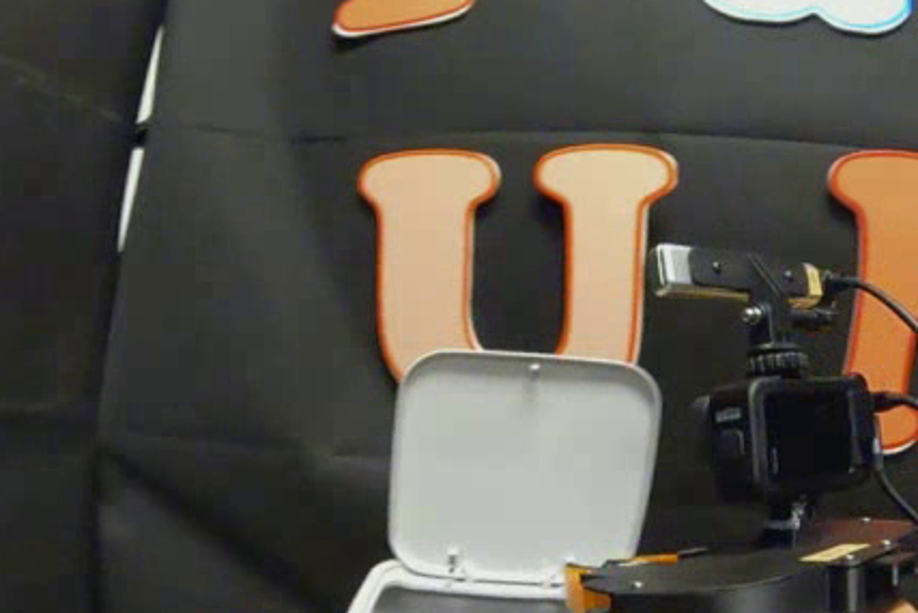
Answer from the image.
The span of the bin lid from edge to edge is 8.5in.
